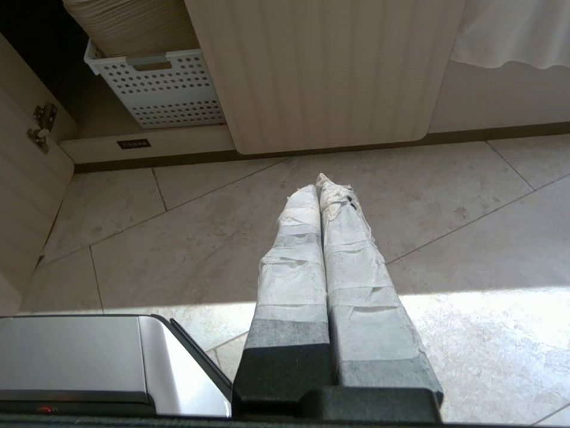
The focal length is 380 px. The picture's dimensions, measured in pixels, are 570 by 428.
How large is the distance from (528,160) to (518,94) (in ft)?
0.550

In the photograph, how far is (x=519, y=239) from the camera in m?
0.745

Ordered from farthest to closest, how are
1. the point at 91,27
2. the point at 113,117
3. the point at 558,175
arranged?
the point at 113,117 → the point at 558,175 → the point at 91,27

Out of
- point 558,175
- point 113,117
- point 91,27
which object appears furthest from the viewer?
point 113,117

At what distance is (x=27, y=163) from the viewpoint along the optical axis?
778 millimetres

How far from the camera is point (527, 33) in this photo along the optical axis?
618mm

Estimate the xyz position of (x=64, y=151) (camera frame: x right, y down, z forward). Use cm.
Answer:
(-51.0, -14.5, 88.4)

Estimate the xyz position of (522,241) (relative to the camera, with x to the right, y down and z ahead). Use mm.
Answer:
(469, 53, 743)

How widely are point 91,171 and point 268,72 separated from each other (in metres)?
0.563

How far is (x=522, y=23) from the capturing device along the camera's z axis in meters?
0.603

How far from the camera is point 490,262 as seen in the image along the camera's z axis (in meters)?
0.728

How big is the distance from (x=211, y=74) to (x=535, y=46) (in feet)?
1.825

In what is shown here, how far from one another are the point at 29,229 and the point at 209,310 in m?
0.413

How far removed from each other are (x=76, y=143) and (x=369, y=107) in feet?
2.155

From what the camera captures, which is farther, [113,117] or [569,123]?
[113,117]

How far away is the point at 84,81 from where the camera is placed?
1.027m

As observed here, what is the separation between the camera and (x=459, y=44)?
0.634 meters

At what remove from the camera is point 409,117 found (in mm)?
774

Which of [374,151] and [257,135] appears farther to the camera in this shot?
[374,151]

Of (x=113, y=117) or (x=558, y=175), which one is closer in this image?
(x=558, y=175)

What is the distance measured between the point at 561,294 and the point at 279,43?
2.203 ft

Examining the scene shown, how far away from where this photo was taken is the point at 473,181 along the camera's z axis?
0.821m

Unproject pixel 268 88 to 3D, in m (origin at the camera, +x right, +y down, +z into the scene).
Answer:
(-0.030, -0.232, 0.708)
